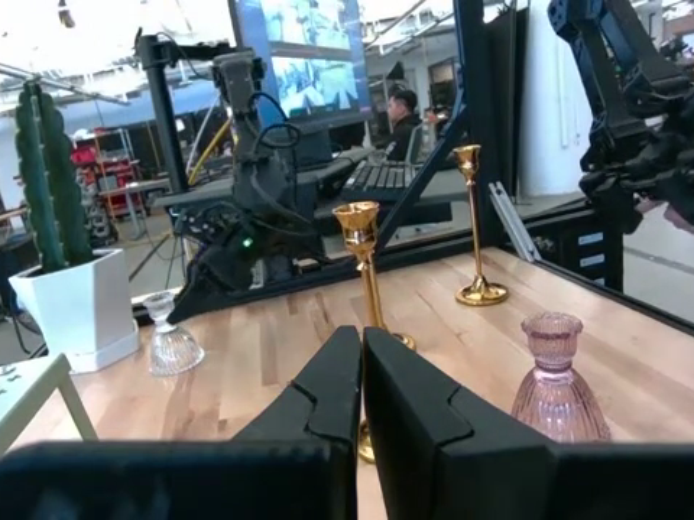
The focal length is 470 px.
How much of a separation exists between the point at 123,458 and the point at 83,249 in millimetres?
680

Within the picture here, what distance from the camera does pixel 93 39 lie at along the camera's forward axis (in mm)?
3243

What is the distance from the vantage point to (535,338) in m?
0.327

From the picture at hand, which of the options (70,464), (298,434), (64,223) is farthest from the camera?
(64,223)

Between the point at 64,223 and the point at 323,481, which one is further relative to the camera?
the point at 64,223

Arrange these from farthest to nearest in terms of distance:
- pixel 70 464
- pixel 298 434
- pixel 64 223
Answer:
pixel 64 223
pixel 298 434
pixel 70 464

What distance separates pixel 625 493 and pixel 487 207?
793 mm

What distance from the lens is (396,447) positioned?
0.253ft

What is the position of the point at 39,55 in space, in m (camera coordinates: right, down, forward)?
(-2.225, -1.482, 3.236)

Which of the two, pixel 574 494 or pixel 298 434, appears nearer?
pixel 574 494

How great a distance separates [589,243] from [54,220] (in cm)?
87.2

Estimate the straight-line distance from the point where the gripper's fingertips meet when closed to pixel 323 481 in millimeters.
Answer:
74

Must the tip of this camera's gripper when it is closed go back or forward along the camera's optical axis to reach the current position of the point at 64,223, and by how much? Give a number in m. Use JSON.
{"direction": "forward", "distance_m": 0.482}

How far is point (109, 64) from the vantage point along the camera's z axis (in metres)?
3.303

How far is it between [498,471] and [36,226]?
0.683 m

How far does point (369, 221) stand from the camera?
0.352m

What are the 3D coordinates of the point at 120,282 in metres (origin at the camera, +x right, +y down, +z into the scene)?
(-0.314, 0.031, 0.628)

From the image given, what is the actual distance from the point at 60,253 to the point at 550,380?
1.935 ft

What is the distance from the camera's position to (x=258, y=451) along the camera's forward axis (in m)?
0.035

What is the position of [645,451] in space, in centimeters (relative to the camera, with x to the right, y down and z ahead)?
(2.3, 1.5, 3.7)

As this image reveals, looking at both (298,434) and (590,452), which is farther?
(298,434)

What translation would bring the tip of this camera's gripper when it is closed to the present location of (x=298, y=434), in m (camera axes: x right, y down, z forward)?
(-0.009, 0.002, -0.051)

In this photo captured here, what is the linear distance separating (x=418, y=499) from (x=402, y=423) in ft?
0.036

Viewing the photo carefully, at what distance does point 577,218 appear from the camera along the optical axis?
853 millimetres

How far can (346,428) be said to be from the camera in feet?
0.202

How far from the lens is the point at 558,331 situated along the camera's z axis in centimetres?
32.3
